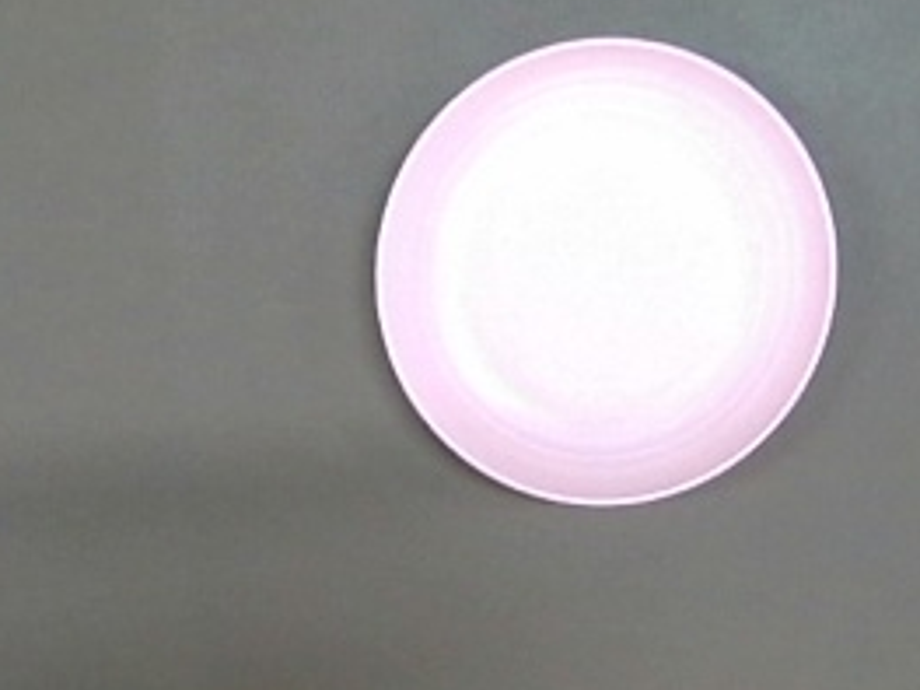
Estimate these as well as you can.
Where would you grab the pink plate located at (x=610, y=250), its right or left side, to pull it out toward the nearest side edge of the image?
Right.
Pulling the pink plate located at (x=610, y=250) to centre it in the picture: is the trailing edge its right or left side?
Right.
